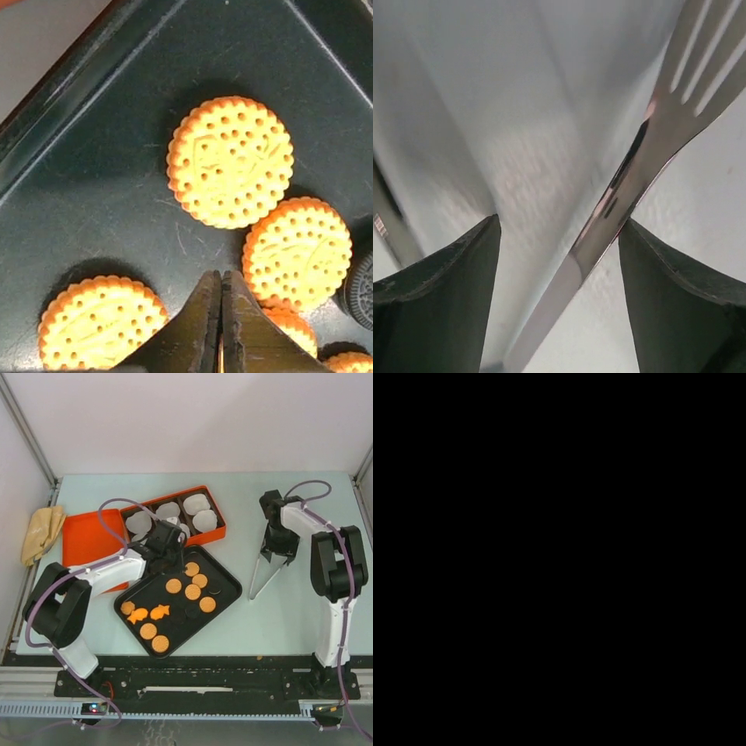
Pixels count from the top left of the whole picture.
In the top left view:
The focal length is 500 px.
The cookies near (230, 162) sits 18.2cm from the camera.
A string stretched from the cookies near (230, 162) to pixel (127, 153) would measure 3.8cm.
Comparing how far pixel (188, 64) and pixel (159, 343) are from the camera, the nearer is pixel (159, 343).
